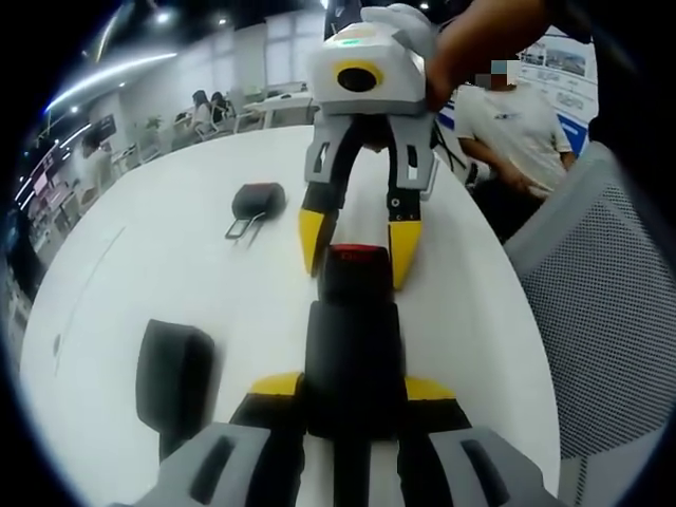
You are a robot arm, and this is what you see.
The distance from the camera to point (261, 263) is 18 cm.
As the crow flies, point (226, 290) to point (235, 214) is 10 cm.
The distance between the lens and point (506, 343) is 14 cm.
Along the camera's viewing axis, point (226, 290) is 16 cm out.
From the viewpoint of this photo, point (227, 332) is 14 cm away.
Point (315, 94) appears at a camera distance of 13 cm.
The distance from point (227, 332) to point (506, 343) is 21 cm.
The camera is separated from point (235, 214) by 22 cm.
